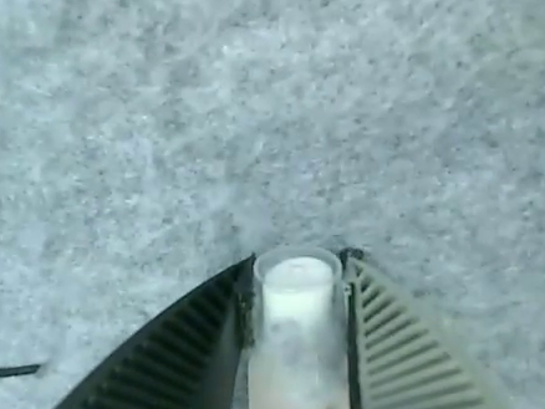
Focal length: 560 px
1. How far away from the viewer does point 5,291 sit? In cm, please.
about 13.3 cm
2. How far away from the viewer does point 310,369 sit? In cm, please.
about 11.7 cm
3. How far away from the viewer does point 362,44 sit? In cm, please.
about 10.2 cm
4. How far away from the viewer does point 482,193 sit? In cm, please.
about 11.3 cm
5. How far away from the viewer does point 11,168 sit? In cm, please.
about 11.9 cm
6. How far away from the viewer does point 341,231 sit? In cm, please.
about 11.9 cm
